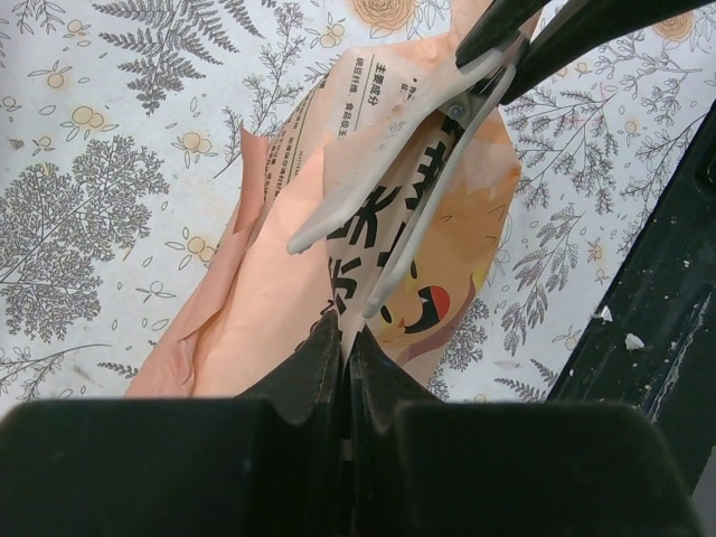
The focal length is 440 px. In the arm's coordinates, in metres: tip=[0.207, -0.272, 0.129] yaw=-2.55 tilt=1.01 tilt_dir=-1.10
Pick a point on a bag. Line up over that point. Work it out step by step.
Bag: at (348, 333)
Going straight down, the gripper lands at: (311, 326)
Error right in the picture ≈ -0.005 m (as if seen from straight overhead; perspective puts the point's pixel right of the landing spot)
Error up in the picture ≈ -0.002 m
Picture right, in the arm's axes = (cos(yaw), sin(yaw)) = (cos(-2.55), sin(-2.55)) = (-0.830, -0.558)
Picture up, in the arm's axes = (-sin(yaw), cos(yaw)) = (0.558, -0.830)
Move = error right * picture right + error up * picture up = -0.005 * (-0.830, -0.558) + (-0.002) * (0.558, -0.830) = (0.003, 0.004) m
Goal = tip + move = (0.207, -0.272) + (0.003, 0.004) = (0.210, -0.268) m
Length of the move = sqrt(0.003^2 + 0.004^2) = 0.005 m
Lined up to begin with (within 0.02 m)? 0.005 < 0.02, so yes
